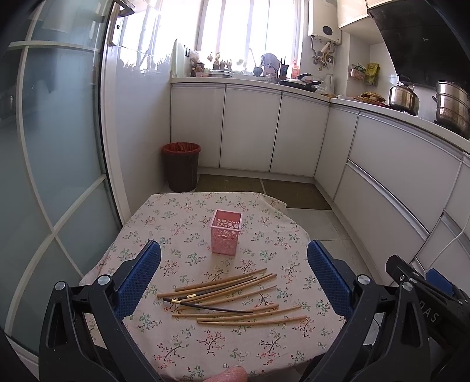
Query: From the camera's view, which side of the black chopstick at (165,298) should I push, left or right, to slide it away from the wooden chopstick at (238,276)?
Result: right
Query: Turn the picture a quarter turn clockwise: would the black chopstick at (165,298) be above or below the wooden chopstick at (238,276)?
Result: above
